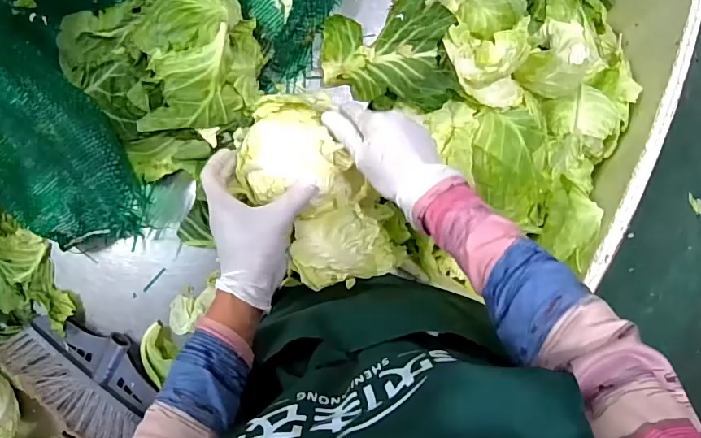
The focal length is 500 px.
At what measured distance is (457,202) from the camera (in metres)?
0.41

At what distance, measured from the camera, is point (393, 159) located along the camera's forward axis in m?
0.45

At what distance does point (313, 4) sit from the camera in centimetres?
51.5

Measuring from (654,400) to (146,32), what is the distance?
0.58 metres

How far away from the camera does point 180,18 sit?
1.589ft

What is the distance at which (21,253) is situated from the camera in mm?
562

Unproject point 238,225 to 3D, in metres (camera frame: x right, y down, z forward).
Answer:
(-0.097, 0.006, 0.427)

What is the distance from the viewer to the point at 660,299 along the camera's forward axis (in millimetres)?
1294

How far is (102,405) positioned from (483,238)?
500mm

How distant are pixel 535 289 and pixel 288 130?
265mm

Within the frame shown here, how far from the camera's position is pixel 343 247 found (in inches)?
22.12

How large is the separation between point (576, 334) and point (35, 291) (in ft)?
2.07

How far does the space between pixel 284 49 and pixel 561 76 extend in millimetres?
363

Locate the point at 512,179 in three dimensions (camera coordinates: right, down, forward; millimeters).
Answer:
(205, -47, 606)

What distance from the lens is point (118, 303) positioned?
0.58 meters

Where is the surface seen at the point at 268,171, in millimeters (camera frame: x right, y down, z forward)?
(-77, -44, 464)

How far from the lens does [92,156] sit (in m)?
0.48
